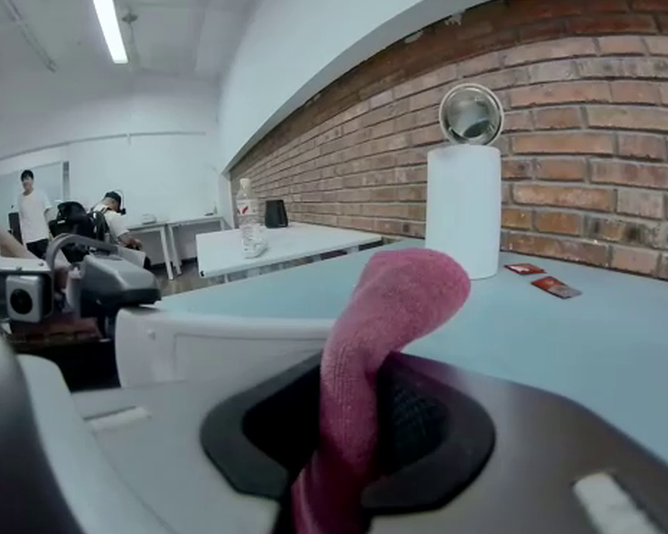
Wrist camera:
Which one is more distant from the lens: pixel (251, 77) or pixel (219, 186)?
Answer: pixel (219, 186)
What's the z-distance of pixel (256, 291) from the camera? Roughly is fine.
Answer: 34 centimeters
Is distance camera to pixel (275, 84) smaller than 70 centimeters? (yes/no)
Answer: no
What's the distance to pixel (292, 177) from the camera position? Roughly is fine.
Answer: 136 centimeters
How far off is pixel (326, 112) from whoever took this picture? Roughly is fine.
Answer: 94 centimeters
